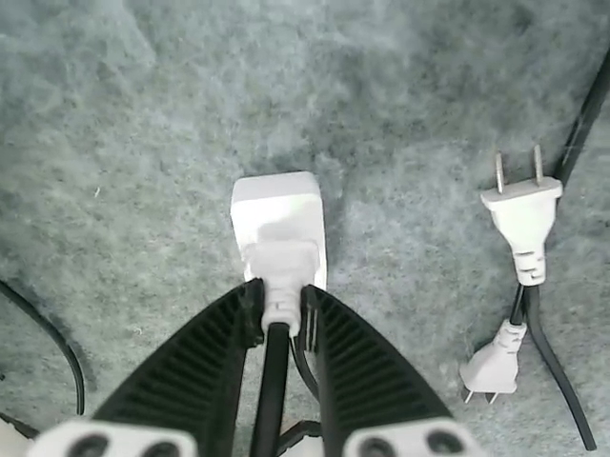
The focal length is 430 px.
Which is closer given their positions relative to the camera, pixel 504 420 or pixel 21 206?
pixel 21 206

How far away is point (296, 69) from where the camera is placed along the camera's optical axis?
134 millimetres

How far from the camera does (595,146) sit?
0.483ft

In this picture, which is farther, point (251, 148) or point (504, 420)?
point (504, 420)

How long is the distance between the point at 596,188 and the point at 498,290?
0.178 ft

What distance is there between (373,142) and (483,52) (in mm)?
42

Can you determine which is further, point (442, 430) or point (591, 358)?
point (591, 358)

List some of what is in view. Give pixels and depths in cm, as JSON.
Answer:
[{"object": "grey carpet", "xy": [144, 114], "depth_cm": 14.2}, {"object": "white plug", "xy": [283, 268], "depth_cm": 13.8}, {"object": "smaller plug", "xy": [493, 366], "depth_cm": 19.4}, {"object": "two-prong plug", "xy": [521, 214], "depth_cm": 14.9}, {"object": "white socket", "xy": [277, 204], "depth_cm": 13.9}]

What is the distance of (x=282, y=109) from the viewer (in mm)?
141

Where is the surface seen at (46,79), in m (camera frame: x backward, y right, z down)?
(-0.136, -0.084, -0.047)

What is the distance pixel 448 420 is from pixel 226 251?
0.113 metres

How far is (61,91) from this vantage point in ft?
0.454

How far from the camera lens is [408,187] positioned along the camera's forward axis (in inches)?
6.14

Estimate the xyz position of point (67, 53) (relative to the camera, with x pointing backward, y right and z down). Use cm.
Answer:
(-13.1, -7.5, -5.3)

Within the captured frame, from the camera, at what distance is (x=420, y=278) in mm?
179

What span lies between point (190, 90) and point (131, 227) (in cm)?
6.1

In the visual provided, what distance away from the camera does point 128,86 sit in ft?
0.450

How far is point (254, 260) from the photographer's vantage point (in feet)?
0.464
